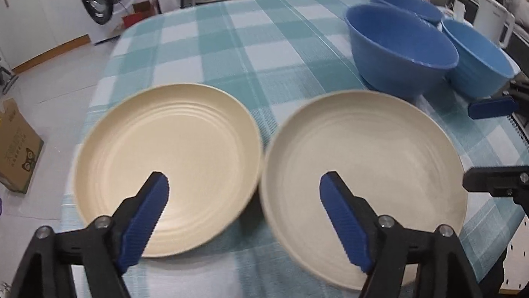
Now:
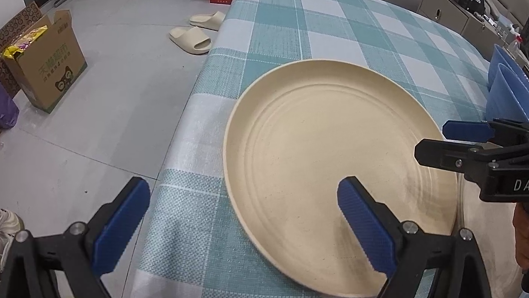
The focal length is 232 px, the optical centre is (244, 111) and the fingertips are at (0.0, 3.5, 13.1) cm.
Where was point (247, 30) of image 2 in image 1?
[110, 85]
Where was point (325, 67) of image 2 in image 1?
[142, 98]
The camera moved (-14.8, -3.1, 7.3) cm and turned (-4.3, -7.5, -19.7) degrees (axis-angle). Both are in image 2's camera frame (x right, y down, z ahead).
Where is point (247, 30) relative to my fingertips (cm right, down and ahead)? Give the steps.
Same point in image 1: (110, 85)
Lens distortion: too large to triangulate
Depth ≈ 28.2 cm
Right of the camera ≈ 0.4 cm
Down from the camera ≈ -10.3 cm
From the fingertips = (right, down, depth) - fingertips = (0.4, -10.3, 28.2) - (0.0, 3.5, 13.1) = (0.4, -13.8, 15.1) cm
Between the fingers? no
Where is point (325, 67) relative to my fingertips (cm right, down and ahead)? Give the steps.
Same point in image 1: (142, 98)
Lens distortion: too large to triangulate
Depth ≈ 20.6 cm
Right of the camera ≈ 7.7 cm
Down from the camera ≈ -4.2 cm
From the fingertips = (right, down, depth) - fingertips = (7.7, -4.2, 20.6) - (0.0, 3.5, 13.1) = (7.7, -7.7, 7.5) cm
Between the fingers? no
